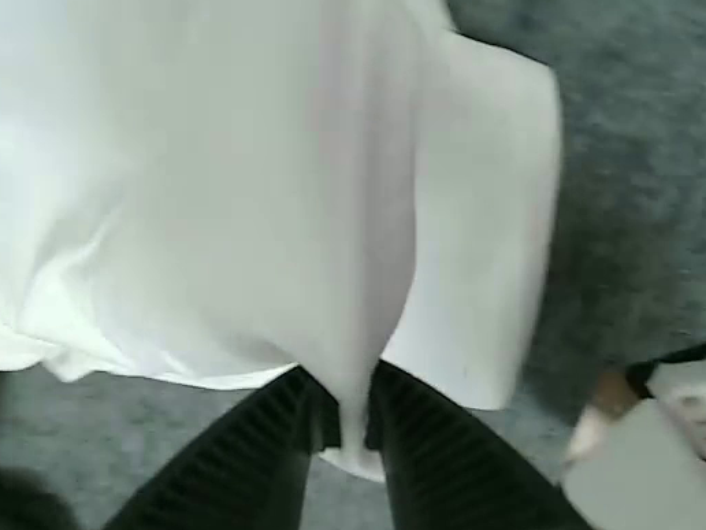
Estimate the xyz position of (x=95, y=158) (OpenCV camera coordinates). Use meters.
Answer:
(-0.073, -0.030, 0.178)

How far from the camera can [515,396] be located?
217 millimetres

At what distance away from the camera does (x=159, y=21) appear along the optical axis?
0.555 ft

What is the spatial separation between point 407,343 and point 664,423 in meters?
0.08

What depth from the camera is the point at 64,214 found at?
181mm

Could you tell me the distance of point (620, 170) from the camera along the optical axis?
0.19 meters

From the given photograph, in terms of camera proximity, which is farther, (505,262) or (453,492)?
(505,262)

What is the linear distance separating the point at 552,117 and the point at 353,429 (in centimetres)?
11.2

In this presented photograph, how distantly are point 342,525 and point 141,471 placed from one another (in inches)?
3.22

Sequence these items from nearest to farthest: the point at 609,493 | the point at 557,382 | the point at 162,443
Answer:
the point at 609,493, the point at 557,382, the point at 162,443

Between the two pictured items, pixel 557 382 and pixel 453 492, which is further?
pixel 557 382

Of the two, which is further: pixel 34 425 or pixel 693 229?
pixel 34 425

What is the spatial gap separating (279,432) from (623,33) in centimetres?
14.8

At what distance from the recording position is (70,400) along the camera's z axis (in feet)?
0.79

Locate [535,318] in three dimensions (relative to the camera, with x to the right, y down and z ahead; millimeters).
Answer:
(61, 18, 204)

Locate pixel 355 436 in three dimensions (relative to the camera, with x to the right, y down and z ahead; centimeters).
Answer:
(0.0, 3.5, 12.7)

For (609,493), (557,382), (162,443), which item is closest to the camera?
(609,493)

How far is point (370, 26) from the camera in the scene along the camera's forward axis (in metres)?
0.16

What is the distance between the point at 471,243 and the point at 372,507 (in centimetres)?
11.8

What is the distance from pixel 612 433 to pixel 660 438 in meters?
0.01

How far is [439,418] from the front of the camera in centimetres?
10.9

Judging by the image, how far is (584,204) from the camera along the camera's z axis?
0.632 feet

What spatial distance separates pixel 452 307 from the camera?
190mm
